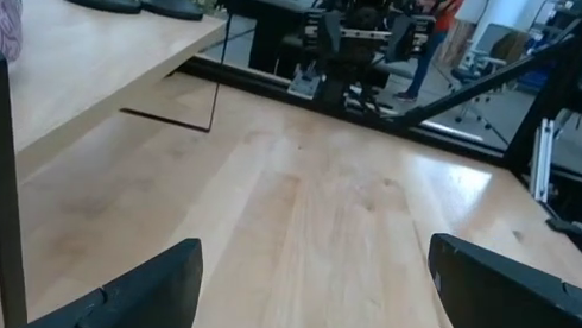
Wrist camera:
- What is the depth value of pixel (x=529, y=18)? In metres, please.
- 3.25 m
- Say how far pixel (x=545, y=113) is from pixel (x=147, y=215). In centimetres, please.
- 68 cm
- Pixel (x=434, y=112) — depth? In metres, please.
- 0.72 m
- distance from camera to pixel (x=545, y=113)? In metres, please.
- 0.69 m
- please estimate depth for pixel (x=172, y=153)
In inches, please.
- 18 in
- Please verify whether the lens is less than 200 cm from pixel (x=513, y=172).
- Yes
